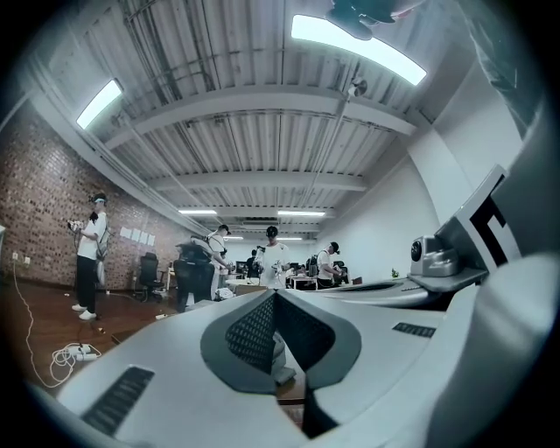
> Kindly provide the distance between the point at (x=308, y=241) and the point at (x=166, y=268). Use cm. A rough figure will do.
487
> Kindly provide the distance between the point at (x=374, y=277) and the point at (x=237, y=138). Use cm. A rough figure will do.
403
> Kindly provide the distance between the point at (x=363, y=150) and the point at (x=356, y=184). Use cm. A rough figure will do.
79
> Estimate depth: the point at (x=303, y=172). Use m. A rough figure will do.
2.70
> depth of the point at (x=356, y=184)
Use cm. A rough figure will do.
268
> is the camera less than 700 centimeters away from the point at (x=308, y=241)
yes
